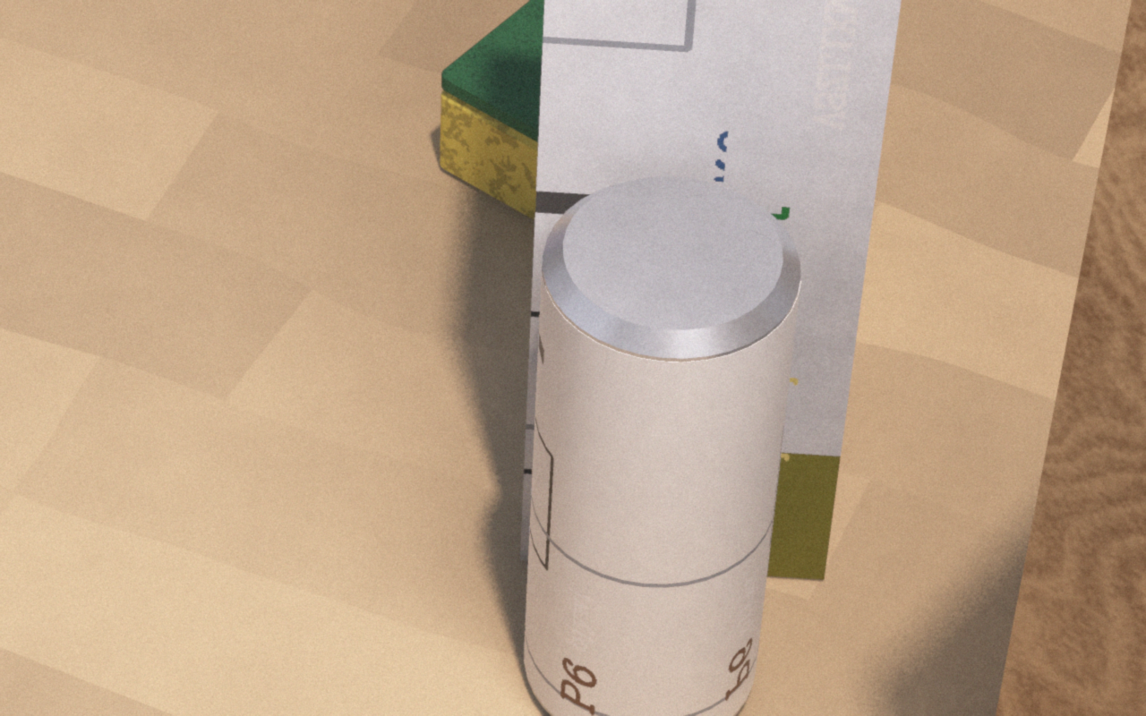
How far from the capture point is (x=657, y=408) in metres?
0.765

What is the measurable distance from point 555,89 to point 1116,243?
177 millimetres

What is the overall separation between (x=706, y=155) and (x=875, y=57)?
0.145ft

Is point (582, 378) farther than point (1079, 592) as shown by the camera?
Yes

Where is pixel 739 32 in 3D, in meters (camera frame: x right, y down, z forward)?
(0.034, -0.066, 0.767)

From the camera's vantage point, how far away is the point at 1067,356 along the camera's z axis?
0.660 m

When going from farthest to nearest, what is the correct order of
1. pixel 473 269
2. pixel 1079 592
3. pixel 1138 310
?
pixel 473 269, pixel 1079 592, pixel 1138 310

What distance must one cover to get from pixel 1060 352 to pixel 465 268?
0.151 meters

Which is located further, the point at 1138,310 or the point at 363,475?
the point at 363,475

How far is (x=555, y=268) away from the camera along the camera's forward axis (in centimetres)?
76.8

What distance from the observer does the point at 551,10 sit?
76.6 cm

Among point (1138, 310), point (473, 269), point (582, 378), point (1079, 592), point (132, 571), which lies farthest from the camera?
point (473, 269)

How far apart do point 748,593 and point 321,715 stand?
0.342ft

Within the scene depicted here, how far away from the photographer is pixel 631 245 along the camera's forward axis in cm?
77.1

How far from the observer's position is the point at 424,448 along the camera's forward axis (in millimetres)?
912

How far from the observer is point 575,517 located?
799mm

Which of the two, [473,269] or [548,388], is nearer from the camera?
[548,388]

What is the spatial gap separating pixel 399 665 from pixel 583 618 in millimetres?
63

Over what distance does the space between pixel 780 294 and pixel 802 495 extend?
0.111 meters

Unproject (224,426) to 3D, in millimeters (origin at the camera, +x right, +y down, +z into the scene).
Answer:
(-84, 17, 914)

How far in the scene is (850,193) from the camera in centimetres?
79.8

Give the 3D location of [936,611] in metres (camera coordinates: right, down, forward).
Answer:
(0.085, 0.059, 0.882)

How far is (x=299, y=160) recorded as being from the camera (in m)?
0.981
